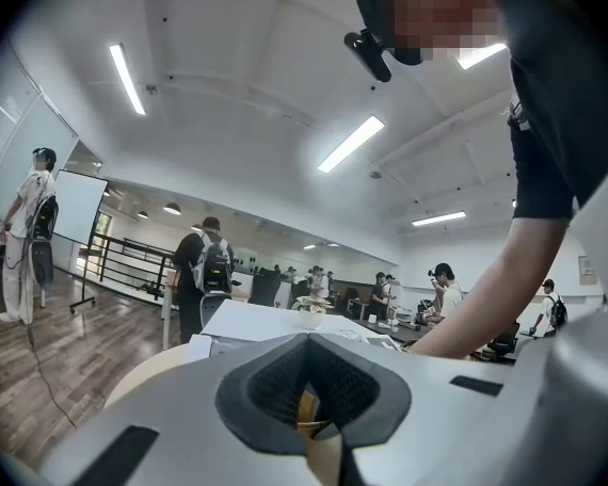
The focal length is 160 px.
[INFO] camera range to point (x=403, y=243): 5.0 metres
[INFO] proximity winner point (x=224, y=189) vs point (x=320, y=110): Point (x=320, y=110)
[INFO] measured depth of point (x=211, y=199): 2.9 metres
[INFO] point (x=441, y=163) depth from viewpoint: 2.4 metres
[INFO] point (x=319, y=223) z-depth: 3.8 metres
